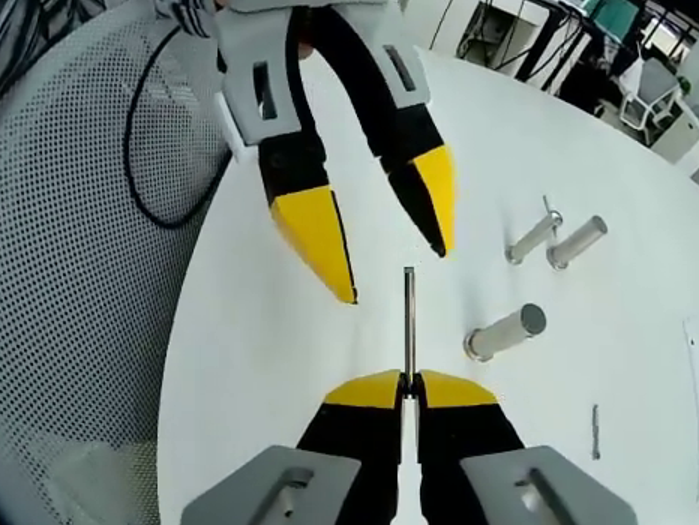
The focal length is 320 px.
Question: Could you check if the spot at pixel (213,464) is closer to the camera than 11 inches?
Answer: Yes.

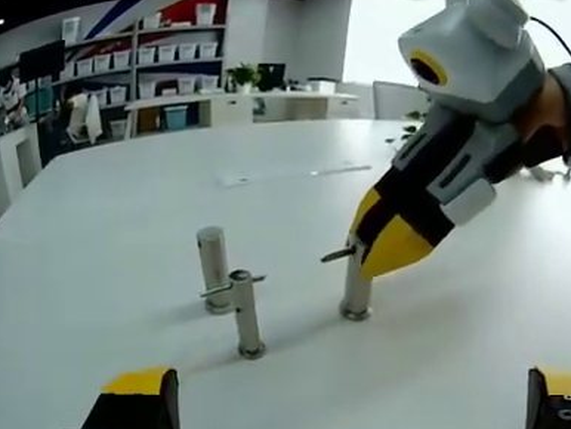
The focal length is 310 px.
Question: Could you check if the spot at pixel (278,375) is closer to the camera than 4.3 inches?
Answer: No.

